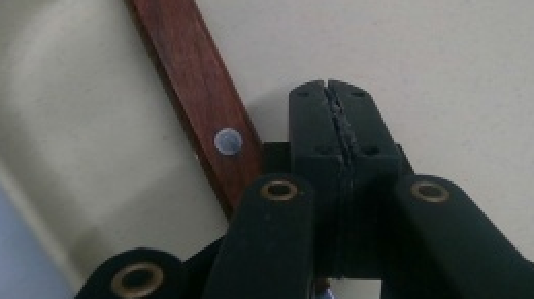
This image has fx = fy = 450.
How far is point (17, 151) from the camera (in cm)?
9.8
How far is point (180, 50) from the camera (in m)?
0.110
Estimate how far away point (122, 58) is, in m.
0.115
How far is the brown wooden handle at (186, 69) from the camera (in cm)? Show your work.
Physical size ≈ 1.5 cm
Edge pixels: (164, 80), (220, 54)
Size in the image = √((220 - 164)² + (80 - 54)²) = 62 px
Distance from the camera = focal length · physical size / size in the image = 450 · 1.5 / 62 = 10.9 cm
